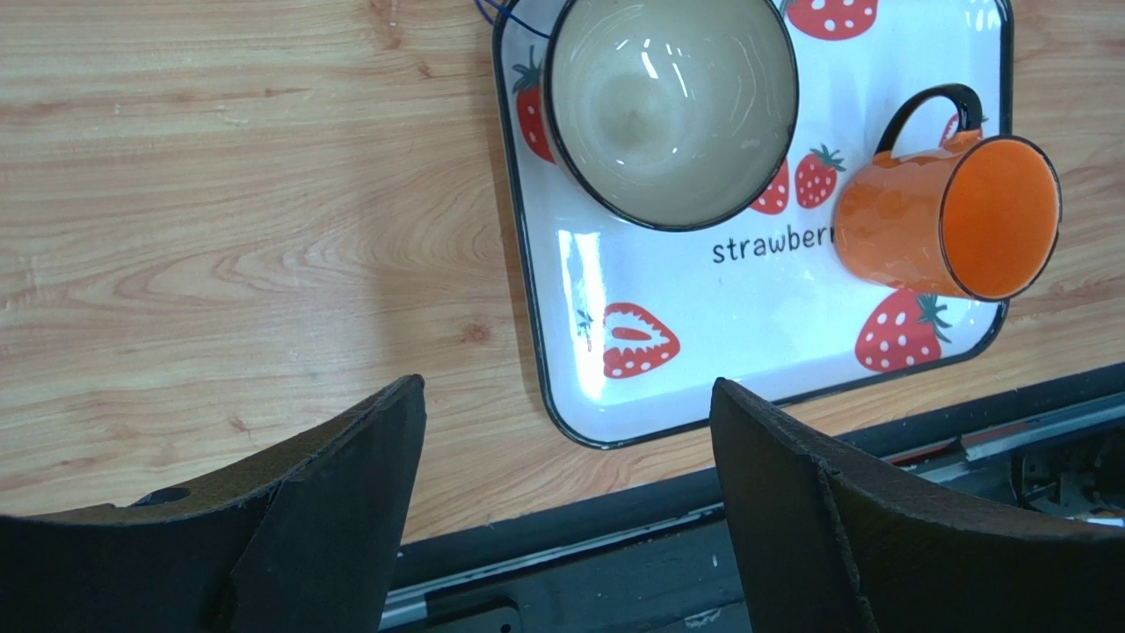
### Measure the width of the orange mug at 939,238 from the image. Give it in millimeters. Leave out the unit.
114

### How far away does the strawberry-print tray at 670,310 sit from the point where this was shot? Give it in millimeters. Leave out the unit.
353

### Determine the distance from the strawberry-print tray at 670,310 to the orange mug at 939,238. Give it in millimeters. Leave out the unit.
149

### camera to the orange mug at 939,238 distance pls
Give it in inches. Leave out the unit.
11.8

